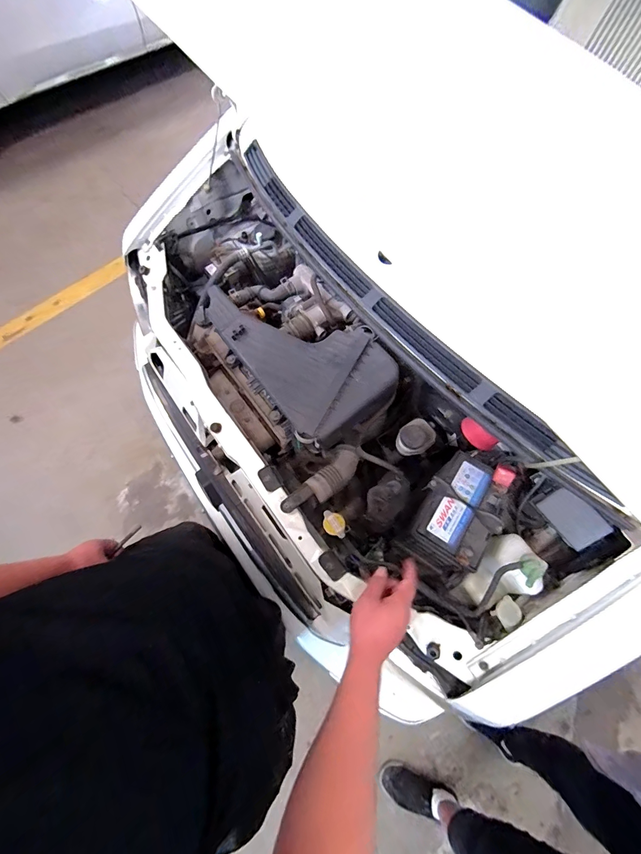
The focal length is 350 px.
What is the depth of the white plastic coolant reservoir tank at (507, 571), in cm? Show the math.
Endpoints: (531, 548), (475, 605)
True size ≈ 15.6 cm
Size in pixels = √((531 − 475)² + (605 − 548)²) = 80 px
Distance from the camera = focal length × true size ÷ size in pixels = 350 × 15.6 ÷ 80 = 68.2 cm
